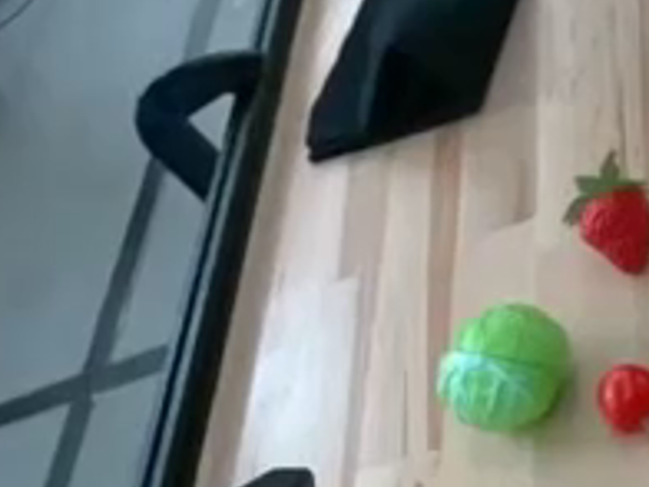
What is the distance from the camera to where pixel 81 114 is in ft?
10.81

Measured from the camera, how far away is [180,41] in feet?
10.49

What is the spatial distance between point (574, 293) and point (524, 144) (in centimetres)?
10.8

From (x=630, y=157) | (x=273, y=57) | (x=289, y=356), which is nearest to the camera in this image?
(x=630, y=157)

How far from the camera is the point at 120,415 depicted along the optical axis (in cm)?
224.1

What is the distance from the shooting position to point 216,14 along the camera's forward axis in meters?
3.16

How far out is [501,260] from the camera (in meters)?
0.49

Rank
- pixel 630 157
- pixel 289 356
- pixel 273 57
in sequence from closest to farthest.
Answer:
pixel 630 157
pixel 289 356
pixel 273 57

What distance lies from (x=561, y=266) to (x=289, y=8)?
36.4 cm

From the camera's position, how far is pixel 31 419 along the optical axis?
96.20 inches

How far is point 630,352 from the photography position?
1.336 feet

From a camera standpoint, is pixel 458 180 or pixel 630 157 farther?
pixel 458 180

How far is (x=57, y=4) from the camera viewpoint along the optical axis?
3.96 m

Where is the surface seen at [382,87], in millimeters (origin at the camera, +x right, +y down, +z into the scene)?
(34, -84, 595)

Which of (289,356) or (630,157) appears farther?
(289,356)

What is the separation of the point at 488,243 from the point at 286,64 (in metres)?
0.27

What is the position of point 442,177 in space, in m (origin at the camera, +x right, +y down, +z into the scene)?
(0.061, -0.034, 0.552)

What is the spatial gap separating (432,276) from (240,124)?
0.720 ft

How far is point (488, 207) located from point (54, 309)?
2.28 m

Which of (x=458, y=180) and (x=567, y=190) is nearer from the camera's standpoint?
(x=567, y=190)

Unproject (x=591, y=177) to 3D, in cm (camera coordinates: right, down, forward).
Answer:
(12.2, -3.1, 48.3)

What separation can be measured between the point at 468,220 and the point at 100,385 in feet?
6.34

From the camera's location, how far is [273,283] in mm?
589
